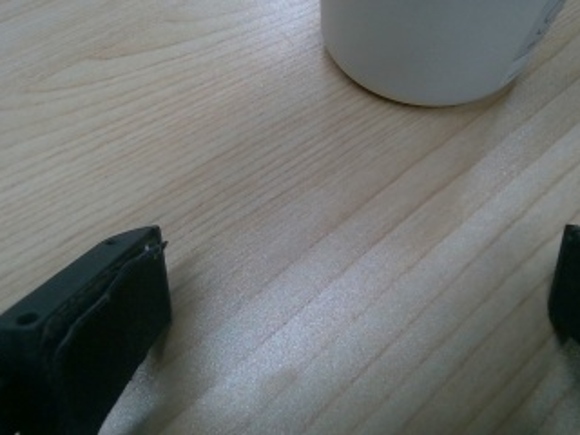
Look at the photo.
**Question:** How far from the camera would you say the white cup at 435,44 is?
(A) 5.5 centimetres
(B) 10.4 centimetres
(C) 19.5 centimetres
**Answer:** (B) 10.4 centimetres

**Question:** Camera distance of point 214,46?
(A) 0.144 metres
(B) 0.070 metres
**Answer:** (A) 0.144 metres

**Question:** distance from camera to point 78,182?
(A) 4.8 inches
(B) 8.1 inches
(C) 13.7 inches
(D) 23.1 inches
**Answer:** (A) 4.8 inches

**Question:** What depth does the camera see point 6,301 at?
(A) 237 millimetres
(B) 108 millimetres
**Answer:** (B) 108 millimetres

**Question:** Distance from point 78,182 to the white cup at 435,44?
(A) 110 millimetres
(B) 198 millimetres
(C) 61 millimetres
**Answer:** (A) 110 millimetres

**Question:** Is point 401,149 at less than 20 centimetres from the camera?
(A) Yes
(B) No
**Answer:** (A) Yes

